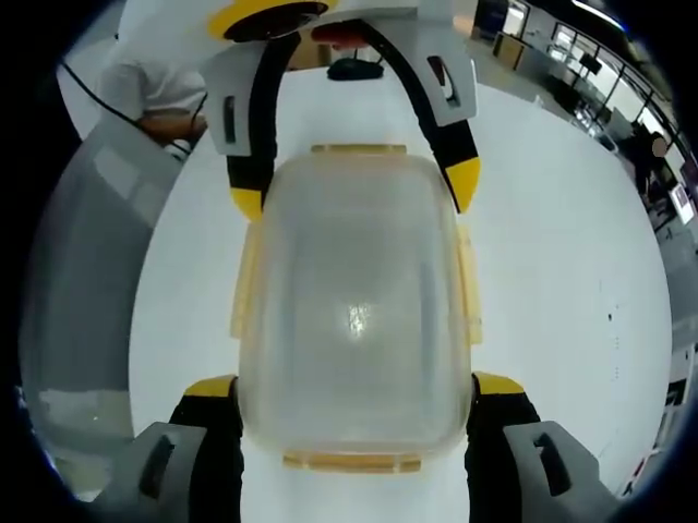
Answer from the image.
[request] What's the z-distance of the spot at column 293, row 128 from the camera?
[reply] 0.250 m.
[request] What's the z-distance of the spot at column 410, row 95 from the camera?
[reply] 0.082 m.
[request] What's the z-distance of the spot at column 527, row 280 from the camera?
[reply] 0.174 m.
